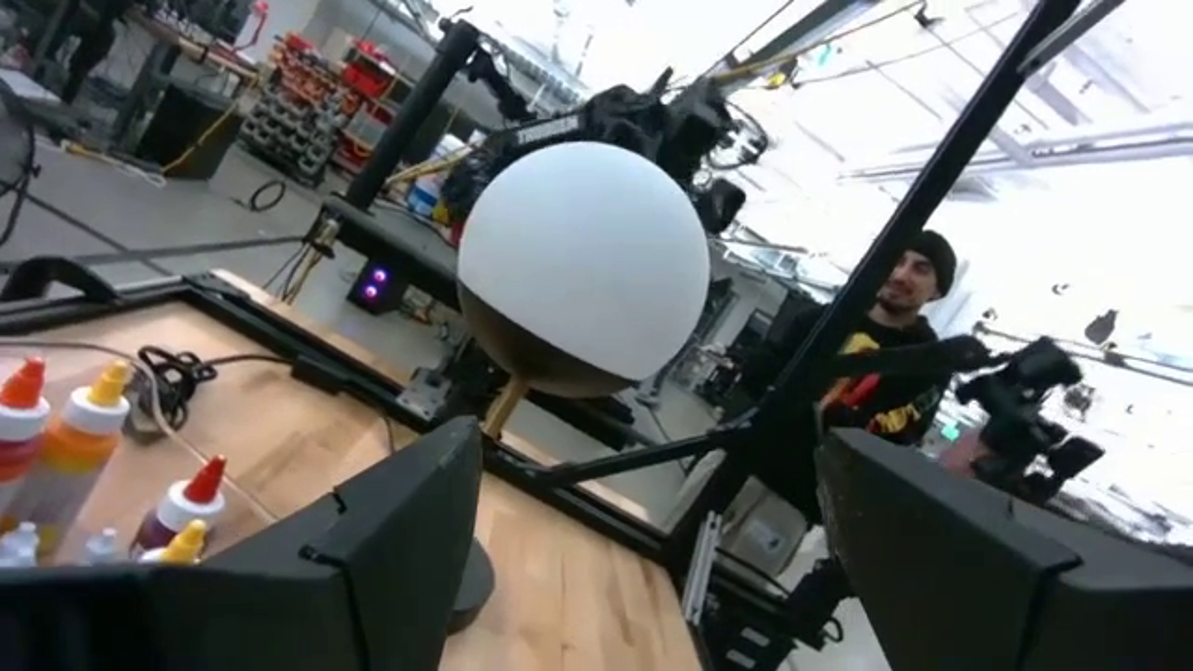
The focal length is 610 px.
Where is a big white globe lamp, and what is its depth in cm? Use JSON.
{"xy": [582, 261], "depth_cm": 47.0}
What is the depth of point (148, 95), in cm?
364.1
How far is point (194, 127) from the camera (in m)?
3.921
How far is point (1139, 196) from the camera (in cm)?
387.3
